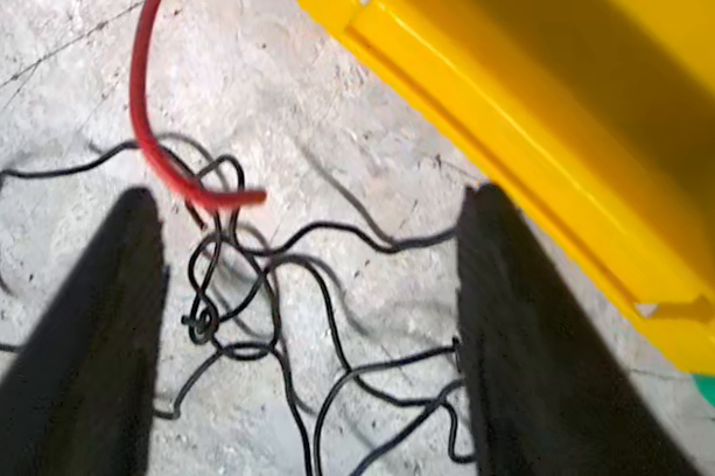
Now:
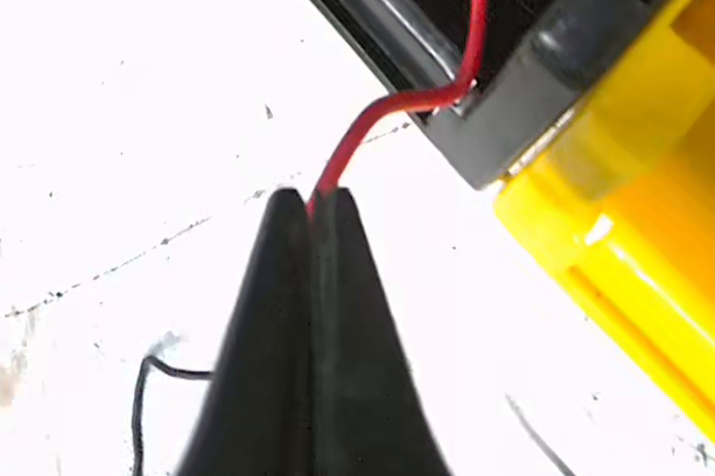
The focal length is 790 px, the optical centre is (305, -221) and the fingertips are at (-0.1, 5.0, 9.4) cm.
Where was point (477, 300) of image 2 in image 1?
[282, 81]
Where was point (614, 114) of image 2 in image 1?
out of view
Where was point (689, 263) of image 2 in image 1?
[427, 8]
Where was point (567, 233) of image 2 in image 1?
out of view
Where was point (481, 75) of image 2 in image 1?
out of view
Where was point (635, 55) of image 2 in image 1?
out of view
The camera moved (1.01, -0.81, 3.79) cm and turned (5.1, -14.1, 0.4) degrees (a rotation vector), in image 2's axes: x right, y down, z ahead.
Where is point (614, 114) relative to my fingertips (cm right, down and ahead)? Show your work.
Match in image 1: out of view, so can't triangulate
Depth by eye ≈ 10.0 cm
Right of the camera ≈ 3.9 cm
Down from the camera ≈ 4.0 cm
Offset = (right, down, depth) - fingertips = (3.9, 4.0, 10.0) - (-0.1, 5.0, 9.4) = (4.0, -1.0, 0.6) cm
If I closed now, would that point be between the fingertips? maybe
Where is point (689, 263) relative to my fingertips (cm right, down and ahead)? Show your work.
Match in image 1: (427, 8)
Lens distortion: small
Without the rotation = (427, 8) rotated by (-5.1, 14.1, -0.4) degrees = (648, 106)
Disparity in y = 106 - 263 = -157 px
Pixels from centre = 106 - (-221) = 327 px
Depth = (focal length * move down - pixels from centre * move ahead) / disparity = (790 * (-0.81) - 327 * 3.79) / (-157) = (-639.9 - 1239.33) / (-157) = -1879.23 / (-157) = 12.0 cm
Right of the camera ≈ 5.8 cm
Down from the camera ≈ 6.9 cm
Offset = (right, down, depth) - fingertips = (5.8, 6.9, 12.0) - (-0.1, 5.0, 9.4) = (5.9, 1.9, 2.6) cm
If I closed now, would that point be between the fingertips? no
